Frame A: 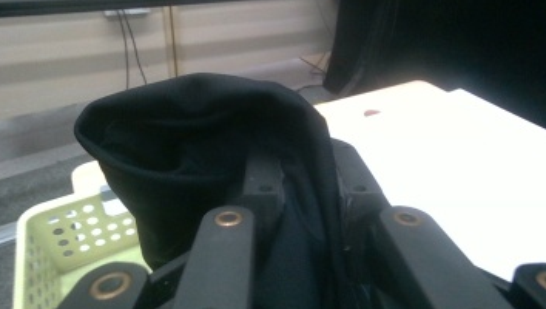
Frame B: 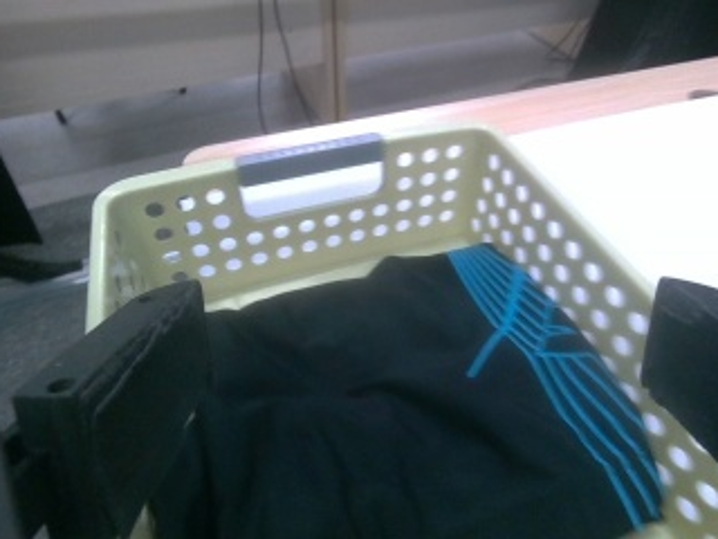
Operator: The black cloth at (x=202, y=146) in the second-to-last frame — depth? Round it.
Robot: The black cloth at (x=202, y=146) in the second-to-last frame appears at a camera distance of 11 cm.
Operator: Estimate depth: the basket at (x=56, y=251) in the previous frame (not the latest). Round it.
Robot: The camera depth at the basket at (x=56, y=251) in the previous frame (not the latest) is 32 cm.
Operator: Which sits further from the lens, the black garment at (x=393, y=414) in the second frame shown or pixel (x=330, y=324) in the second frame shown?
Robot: In terms of distance to the camera, between pixel (x=330, y=324) in the second frame shown and the black garment at (x=393, y=414) in the second frame shown the larger belongs to pixel (x=330, y=324) in the second frame shown.
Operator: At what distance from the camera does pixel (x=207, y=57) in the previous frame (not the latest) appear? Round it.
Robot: The distance between the lens and pixel (x=207, y=57) in the previous frame (not the latest) is 158 cm.
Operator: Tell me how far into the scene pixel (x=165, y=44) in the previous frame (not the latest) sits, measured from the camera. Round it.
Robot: Pixel (x=165, y=44) in the previous frame (not the latest) sits 142 cm from the camera.
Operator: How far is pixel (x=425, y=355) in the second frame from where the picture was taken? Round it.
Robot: The z-distance from the camera to pixel (x=425, y=355) in the second frame is 23 cm.
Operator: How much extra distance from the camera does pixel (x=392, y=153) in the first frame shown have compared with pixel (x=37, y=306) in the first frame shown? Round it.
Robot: Along the viewing axis, pixel (x=392, y=153) in the first frame shown lies beyond pixel (x=37, y=306) in the first frame shown by 29 cm.
